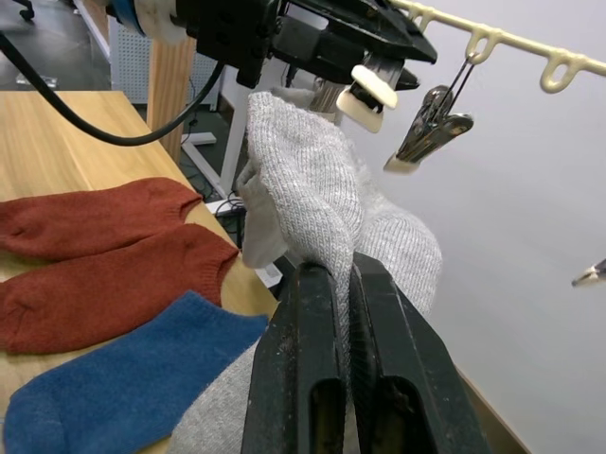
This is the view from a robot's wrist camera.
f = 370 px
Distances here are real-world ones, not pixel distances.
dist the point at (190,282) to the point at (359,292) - 267 millimetres
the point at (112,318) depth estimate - 269 millimetres
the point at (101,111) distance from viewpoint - 466 millimetres
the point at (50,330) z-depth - 249 millimetres
